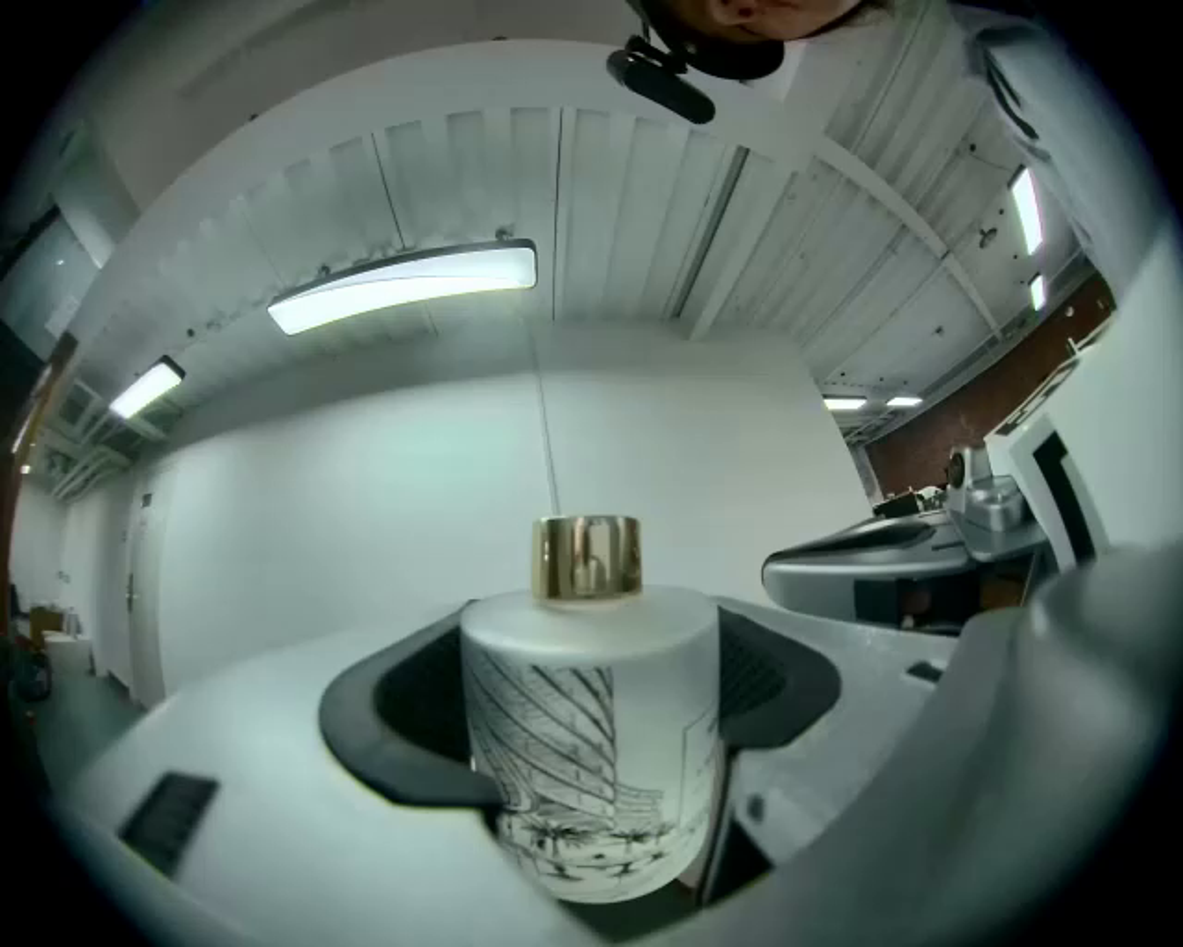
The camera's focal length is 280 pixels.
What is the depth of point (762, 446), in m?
1.433
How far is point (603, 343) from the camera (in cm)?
159.1
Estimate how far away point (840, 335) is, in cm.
193.0
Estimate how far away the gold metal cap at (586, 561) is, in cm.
9.3
